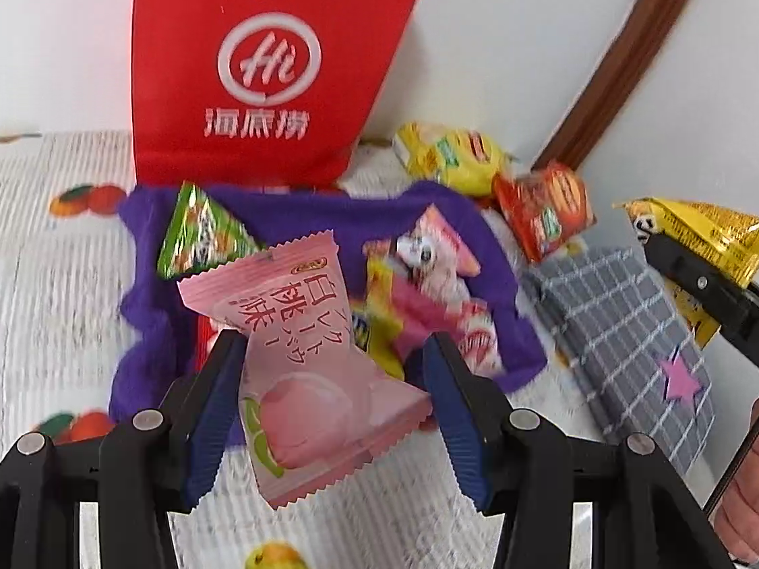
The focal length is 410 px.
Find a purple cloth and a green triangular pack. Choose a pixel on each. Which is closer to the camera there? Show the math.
Purple cloth: at (315, 218), depth ≈ 39.9 cm
Green triangular pack: at (201, 238), depth ≈ 31.1 cm
Compare the depths: 31.1 < 39.9
Answer: green triangular pack
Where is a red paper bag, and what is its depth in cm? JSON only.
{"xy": [268, 36], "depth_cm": 29.3}
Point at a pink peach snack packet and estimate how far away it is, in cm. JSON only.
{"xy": [302, 366], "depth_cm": 11.5}
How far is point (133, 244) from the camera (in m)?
0.341
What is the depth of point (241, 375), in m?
0.111
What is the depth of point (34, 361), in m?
0.241
